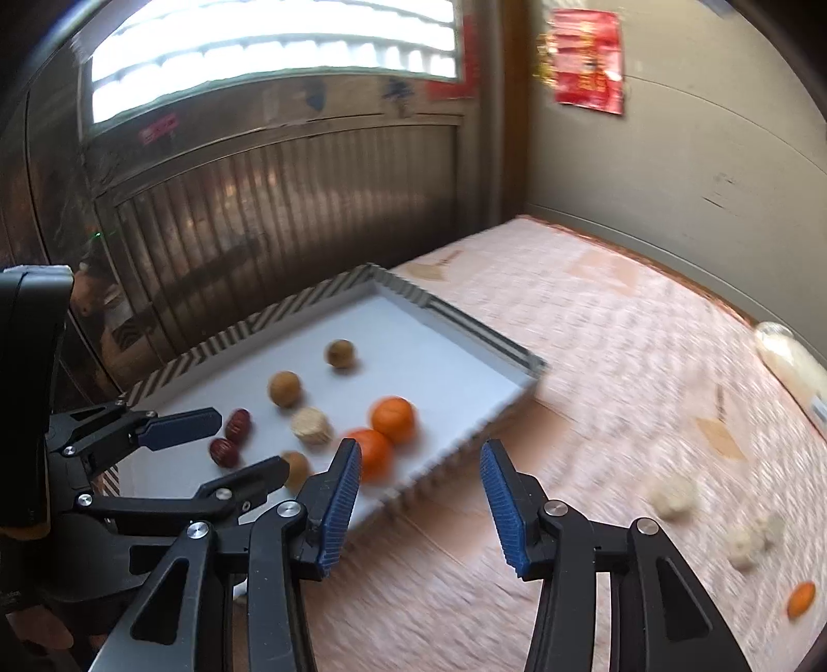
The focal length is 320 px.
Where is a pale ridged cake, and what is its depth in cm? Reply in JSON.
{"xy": [310, 425], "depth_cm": 20.6}
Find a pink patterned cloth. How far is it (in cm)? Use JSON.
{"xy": [595, 336], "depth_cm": 29.1}
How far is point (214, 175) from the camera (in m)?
0.267
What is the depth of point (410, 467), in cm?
19.8
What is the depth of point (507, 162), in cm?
61.1
